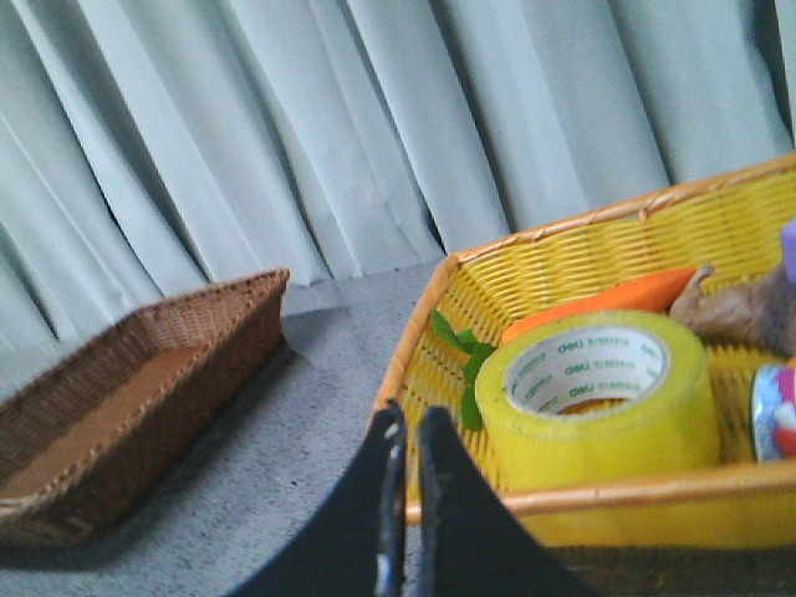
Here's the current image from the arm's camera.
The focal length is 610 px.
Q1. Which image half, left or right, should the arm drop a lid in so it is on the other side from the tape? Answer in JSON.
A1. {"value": "left"}

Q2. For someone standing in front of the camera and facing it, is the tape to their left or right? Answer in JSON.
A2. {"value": "left"}

